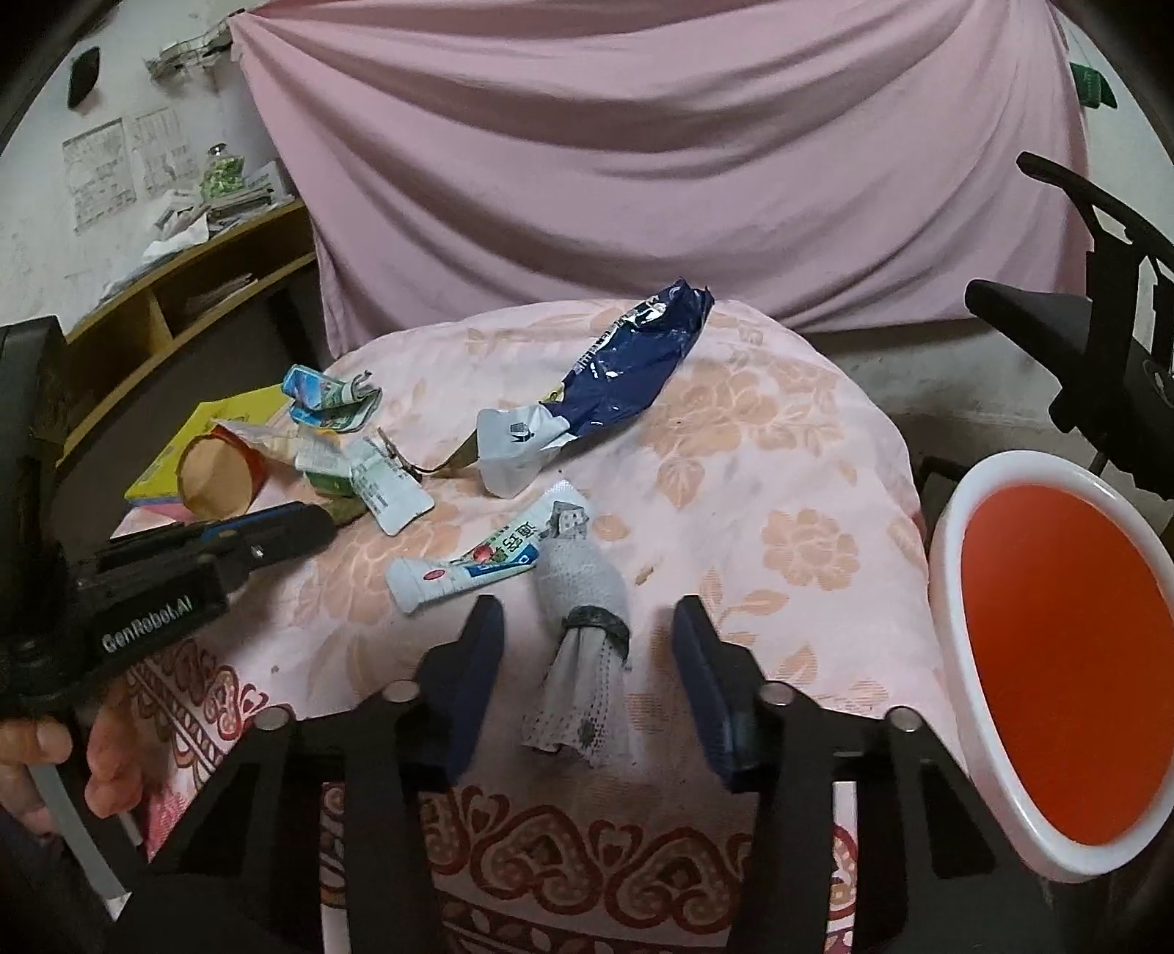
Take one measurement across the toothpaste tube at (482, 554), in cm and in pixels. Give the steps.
Actual span ≈ 6.6 cm
Opposite edges: (393, 597), (588, 504)
Apparent span = sqrt((588 - 393)^2 + (597 - 504)^2) = 216 px
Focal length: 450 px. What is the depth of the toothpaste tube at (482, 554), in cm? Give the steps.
Distance = focal length * actual span / apparent span = 450 * 6.6 / 216 = 13.8 cm
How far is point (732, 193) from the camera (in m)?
0.667
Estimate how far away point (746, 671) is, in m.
0.083
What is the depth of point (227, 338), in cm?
89.1
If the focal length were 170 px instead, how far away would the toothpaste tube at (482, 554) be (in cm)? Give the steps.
Distance = focal length * actual span / apparent span = 170 * 6.6 / 216 = 5.2 cm
